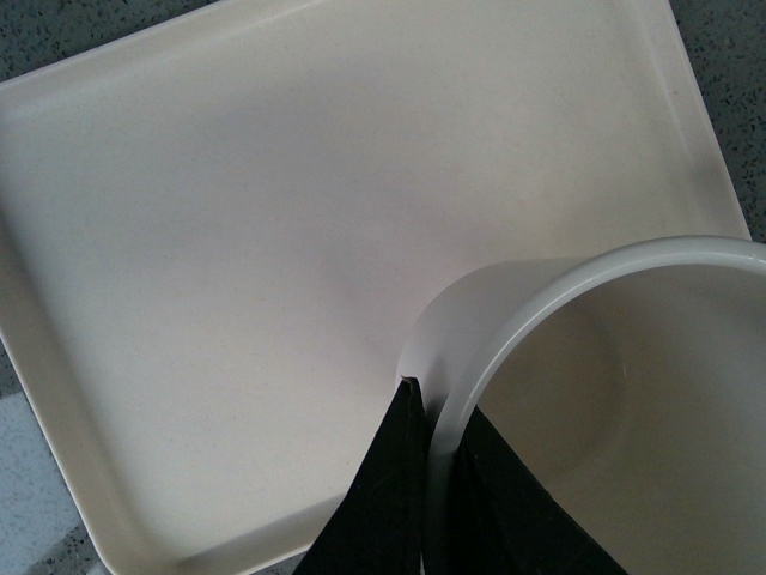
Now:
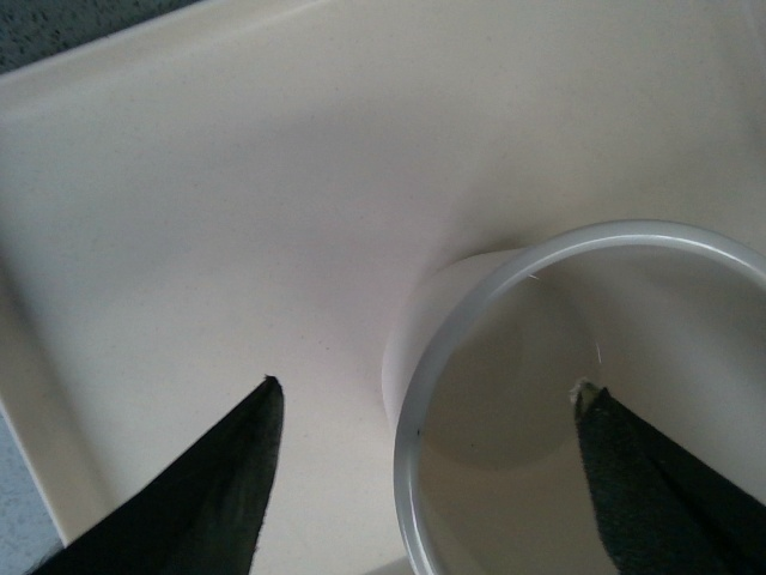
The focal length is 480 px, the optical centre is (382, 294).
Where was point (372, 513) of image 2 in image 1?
[321, 450]
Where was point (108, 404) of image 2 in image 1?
[97, 355]
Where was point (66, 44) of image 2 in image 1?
[65, 53]
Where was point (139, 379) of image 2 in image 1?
[124, 334]
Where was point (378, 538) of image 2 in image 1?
[327, 472]
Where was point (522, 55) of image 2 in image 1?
[451, 60]
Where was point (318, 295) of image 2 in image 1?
[276, 264]
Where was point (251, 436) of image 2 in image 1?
on the gripper
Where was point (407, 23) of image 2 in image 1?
[352, 34]
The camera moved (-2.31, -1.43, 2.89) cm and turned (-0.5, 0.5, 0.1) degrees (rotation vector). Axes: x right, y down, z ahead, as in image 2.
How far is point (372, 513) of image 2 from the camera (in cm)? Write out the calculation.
Match in image 1: (321, 450)
Lens distortion: small
Without the rotation = (321, 450) rotated by (0.5, -0.5, -0.1) degrees = (317, 446)
Parallax in y = 446 - 513 = -67 px
Pixels from centre = 446 - 294 = 152 px
Depth = (focal length * move down - pixels from centre * move ahead) / parallax = (480 * (-1.43) - 152 * 2.89) / (-67) = (-686.4 - 439.28) / (-67) = -1125.68 / (-67) = 16.8 cm
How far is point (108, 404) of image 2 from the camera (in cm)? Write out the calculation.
Match in image 1: (97, 355)
Lens distortion: small
Without the rotation = (97, 355) rotated by (0.5, -0.5, -0.1) degrees = (92, 352)
Parallax in y = 352 - 404 = -52 px
Pixels from centre = 352 - 294 = 58 px
Depth = (focal length * move down - pixels from centre * move ahead) / parallax = (480 * (-1.43) - 58 * 2.89) / (-52) = (-686.4 - 167.62) / (-52) = -854.02 / (-52) = 16.4 cm
